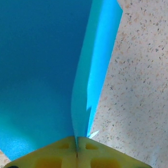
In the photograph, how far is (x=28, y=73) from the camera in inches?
4.93

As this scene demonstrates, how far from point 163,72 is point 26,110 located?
15.8cm

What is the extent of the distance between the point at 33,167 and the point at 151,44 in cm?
16.4

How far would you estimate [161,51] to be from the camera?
0.660 ft

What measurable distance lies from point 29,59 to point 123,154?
83 millimetres

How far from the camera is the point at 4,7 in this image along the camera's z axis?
0.340ft

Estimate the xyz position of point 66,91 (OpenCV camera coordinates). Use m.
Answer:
(-0.014, 0.006, 0.147)

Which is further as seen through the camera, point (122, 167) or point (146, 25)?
point (146, 25)

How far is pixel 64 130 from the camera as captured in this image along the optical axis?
15.9cm

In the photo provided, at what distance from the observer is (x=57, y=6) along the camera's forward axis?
0.398 ft

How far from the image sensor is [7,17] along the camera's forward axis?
106mm

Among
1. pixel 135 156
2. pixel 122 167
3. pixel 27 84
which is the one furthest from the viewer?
pixel 135 156

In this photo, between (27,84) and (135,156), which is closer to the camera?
(27,84)

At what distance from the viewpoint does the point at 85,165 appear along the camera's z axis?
66 millimetres

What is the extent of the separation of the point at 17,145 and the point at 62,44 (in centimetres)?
8.2

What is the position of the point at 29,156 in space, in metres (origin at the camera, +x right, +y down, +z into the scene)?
(-0.021, 0.027, 0.071)

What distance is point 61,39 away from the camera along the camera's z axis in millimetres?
130

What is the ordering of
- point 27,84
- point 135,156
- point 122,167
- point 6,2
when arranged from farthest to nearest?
point 135,156
point 27,84
point 6,2
point 122,167

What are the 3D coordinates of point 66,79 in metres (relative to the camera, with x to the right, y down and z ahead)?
(-0.013, -0.004, 0.143)

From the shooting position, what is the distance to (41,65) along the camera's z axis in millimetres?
129

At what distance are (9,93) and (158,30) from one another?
151 millimetres
